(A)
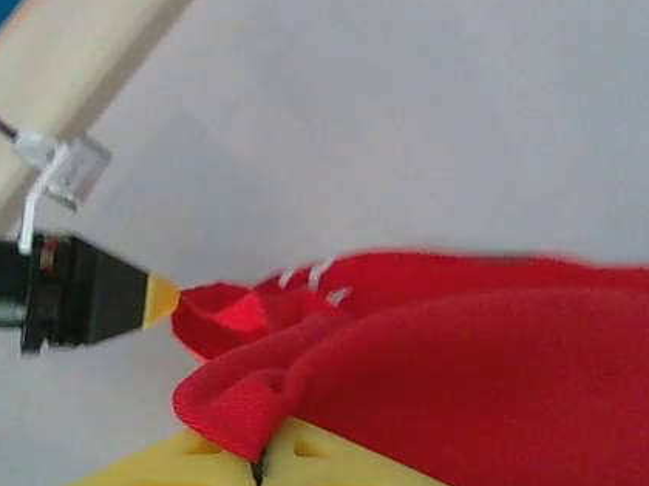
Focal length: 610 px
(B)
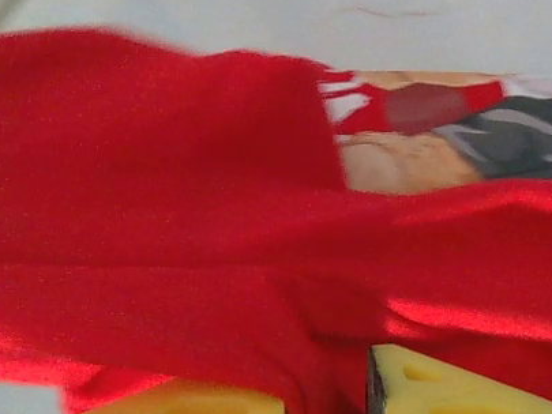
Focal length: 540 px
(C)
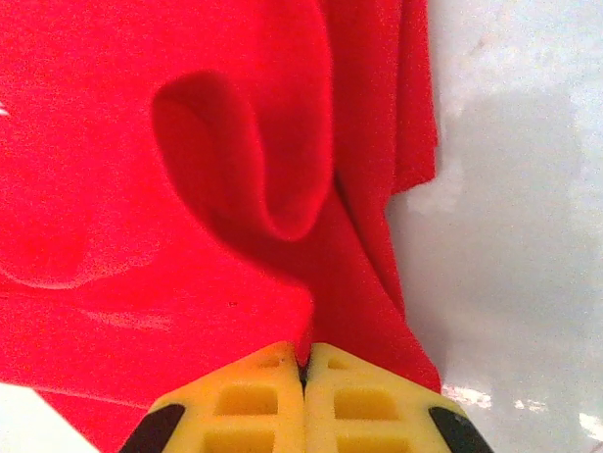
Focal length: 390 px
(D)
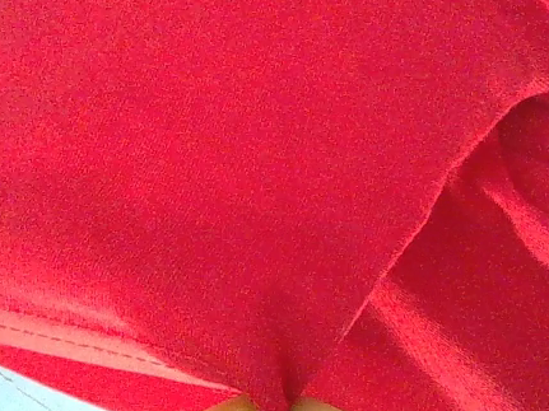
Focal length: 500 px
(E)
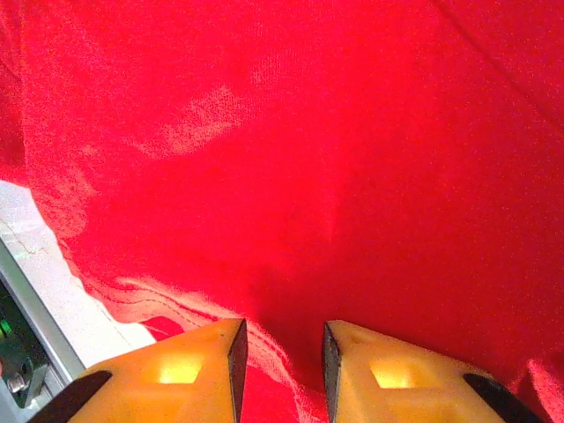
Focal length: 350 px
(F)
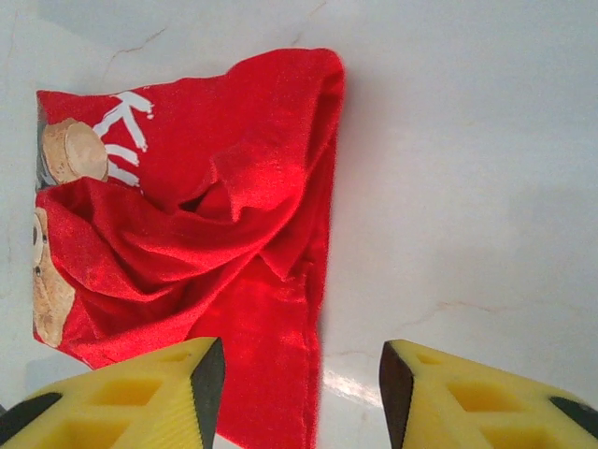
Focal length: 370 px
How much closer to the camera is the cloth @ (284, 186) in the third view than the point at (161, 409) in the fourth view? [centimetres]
2.4
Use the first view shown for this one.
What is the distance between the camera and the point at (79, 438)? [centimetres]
47.9
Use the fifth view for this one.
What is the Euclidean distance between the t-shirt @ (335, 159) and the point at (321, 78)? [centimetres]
1.9
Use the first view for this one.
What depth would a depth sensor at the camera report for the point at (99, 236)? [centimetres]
58.7
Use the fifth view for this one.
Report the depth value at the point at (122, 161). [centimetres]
12.4
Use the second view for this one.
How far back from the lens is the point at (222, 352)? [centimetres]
7.5
